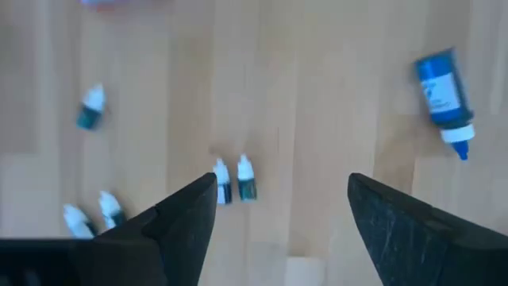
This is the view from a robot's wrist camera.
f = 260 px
Query: Give me a length estimate for the blue-labelled bottle at pixel (436,67). (in inches)
Result: 4.6 inches
